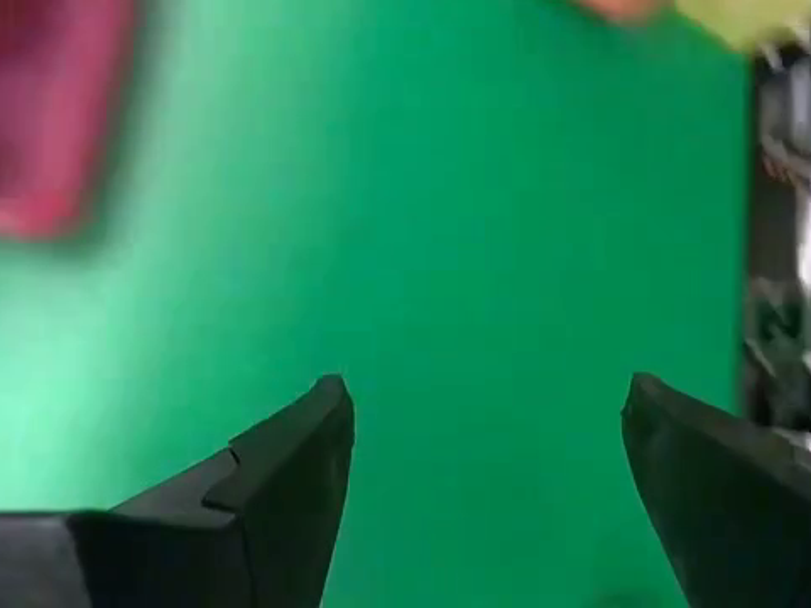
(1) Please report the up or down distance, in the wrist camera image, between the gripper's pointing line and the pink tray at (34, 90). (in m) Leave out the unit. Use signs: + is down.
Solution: -0.065
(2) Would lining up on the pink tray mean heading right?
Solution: No
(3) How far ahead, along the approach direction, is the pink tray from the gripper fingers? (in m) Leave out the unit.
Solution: 0.156
